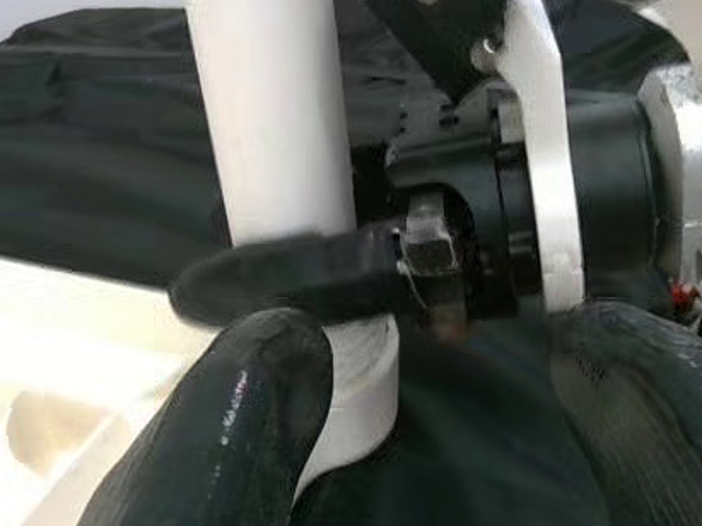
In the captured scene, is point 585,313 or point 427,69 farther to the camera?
point 427,69

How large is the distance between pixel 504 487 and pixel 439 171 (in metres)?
0.120

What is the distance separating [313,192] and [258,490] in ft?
0.416

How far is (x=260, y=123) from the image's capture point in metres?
0.177

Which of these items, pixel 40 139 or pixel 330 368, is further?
pixel 40 139

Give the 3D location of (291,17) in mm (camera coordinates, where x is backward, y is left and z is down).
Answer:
(-168, 14, -58)

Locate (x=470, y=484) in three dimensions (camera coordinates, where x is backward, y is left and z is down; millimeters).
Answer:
(-236, -41, 75)

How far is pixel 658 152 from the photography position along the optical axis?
167 mm

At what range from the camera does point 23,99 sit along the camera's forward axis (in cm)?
52.1

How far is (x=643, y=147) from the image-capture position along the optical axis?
0.550 ft

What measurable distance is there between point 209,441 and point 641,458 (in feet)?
0.144

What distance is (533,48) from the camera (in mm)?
149

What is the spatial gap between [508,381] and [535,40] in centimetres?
15.4

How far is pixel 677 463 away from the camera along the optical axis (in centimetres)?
6.4

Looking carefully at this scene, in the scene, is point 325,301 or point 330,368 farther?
point 325,301

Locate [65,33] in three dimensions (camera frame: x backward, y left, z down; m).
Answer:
(-0.627, 0.250, -0.202)

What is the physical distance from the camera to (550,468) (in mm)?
236

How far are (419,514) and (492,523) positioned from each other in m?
0.024

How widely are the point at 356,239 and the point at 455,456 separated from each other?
0.348 ft

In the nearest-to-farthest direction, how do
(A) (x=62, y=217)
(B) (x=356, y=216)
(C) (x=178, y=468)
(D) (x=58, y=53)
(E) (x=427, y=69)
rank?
(C) (x=178, y=468), (E) (x=427, y=69), (B) (x=356, y=216), (A) (x=62, y=217), (D) (x=58, y=53)

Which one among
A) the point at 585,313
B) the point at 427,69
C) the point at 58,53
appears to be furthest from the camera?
the point at 58,53

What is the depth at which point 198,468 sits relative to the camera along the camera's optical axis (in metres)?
0.063

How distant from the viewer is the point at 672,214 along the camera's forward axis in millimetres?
166
